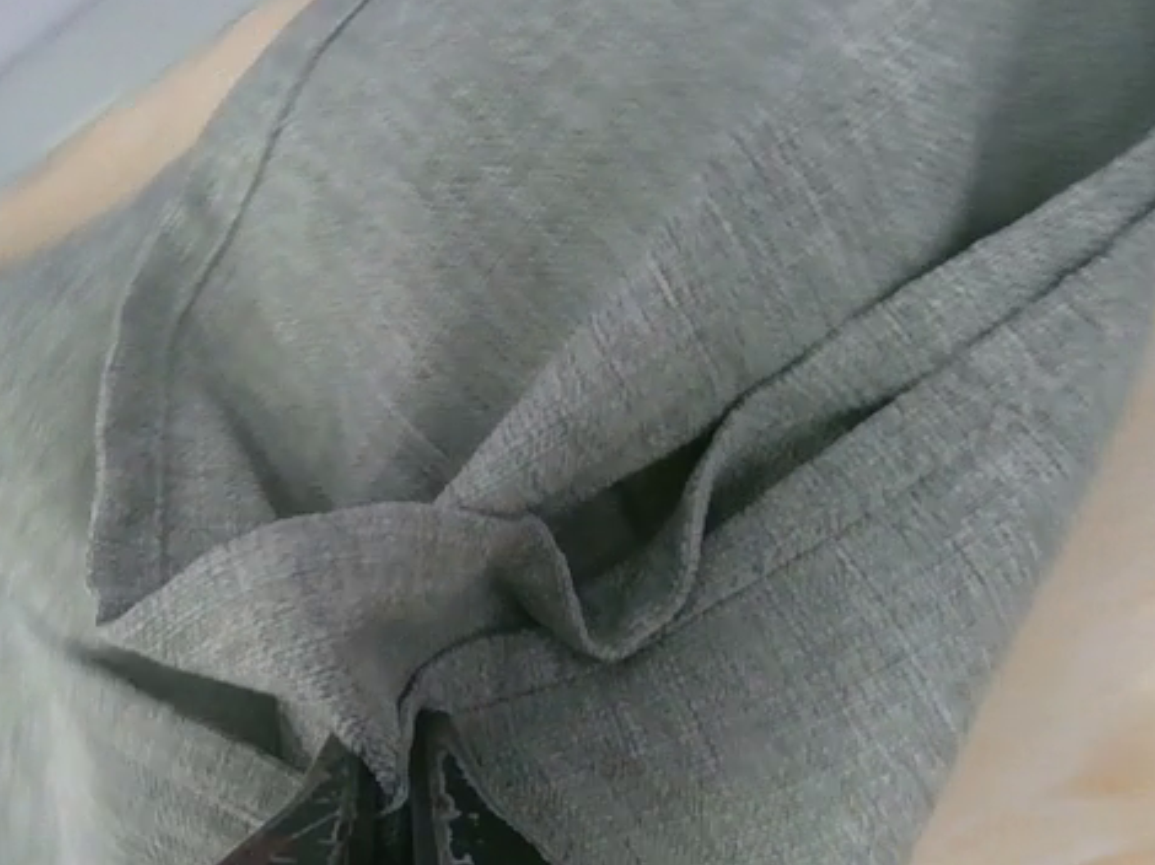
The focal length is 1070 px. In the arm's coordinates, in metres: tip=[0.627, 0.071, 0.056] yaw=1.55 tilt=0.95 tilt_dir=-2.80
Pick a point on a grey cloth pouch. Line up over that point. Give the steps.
Grey cloth pouch: at (549, 414)
Going straight down, the gripper lands at: (473, 713)
Error right in the image: about 0.019 m
Error up in the image: about 0.044 m
Image right, in the arm's axes = (cos(yaw), sin(yaw)) = (cos(1.55), sin(1.55)) = (0.021, 1.000)
Image up, in the arm's axes = (-sin(yaw), cos(yaw)) = (-1.000, 0.021)
Move = error right * image right + error up * image up = 0.019 * (0.021, 1.000) + 0.044 * (-1.000, 0.021) = (-0.044, 0.020) m
Target = tip + move = (0.627, 0.071) + (-0.044, 0.020) = (0.583, 0.091) m
Length of the move = sqrt((-0.044)^2 + 0.020^2) = 0.048 m
Lined up before the move (within 0.02 m)? 0.048 >= 0.02, so no
